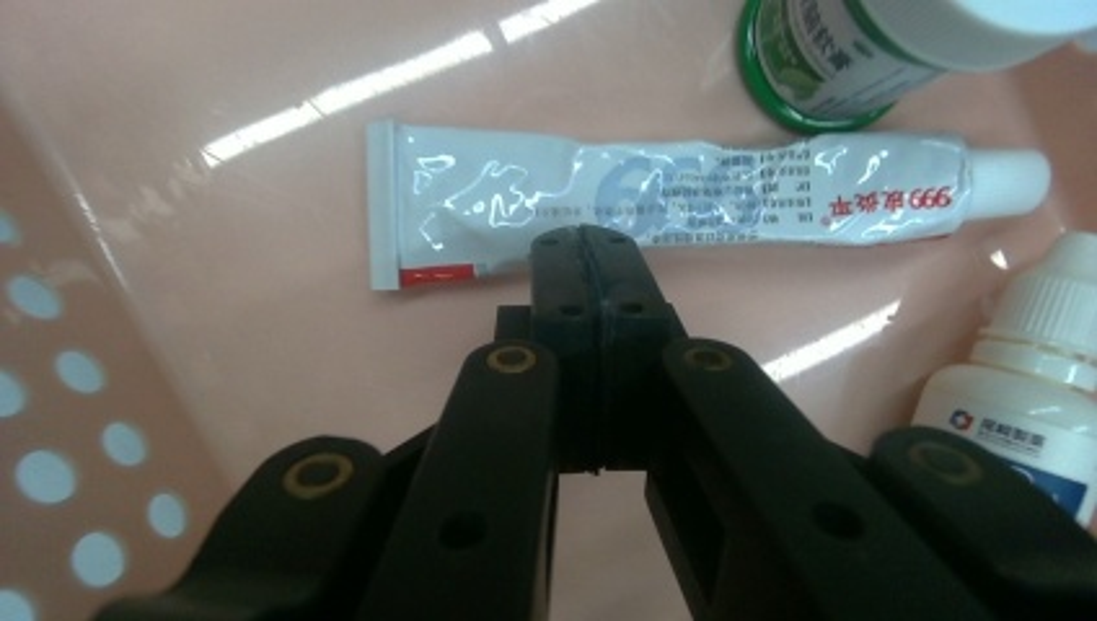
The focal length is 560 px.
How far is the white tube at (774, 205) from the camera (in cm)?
11.6
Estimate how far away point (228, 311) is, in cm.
12.2
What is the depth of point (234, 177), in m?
0.12
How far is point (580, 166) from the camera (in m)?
0.11
